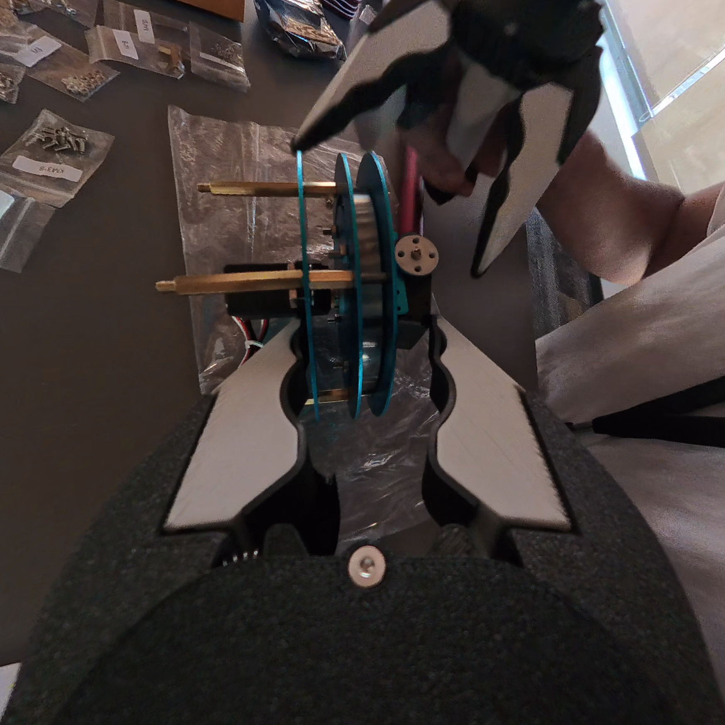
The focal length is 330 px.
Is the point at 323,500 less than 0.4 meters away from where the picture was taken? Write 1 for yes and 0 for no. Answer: 1
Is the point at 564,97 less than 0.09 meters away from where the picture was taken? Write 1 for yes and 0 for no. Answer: 0
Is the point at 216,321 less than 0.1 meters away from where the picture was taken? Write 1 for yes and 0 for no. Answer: 0
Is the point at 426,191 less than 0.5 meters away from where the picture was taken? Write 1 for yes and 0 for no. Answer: 1
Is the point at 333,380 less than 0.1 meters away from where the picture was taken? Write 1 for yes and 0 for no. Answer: 0
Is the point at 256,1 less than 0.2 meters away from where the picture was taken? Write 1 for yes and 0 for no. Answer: 0
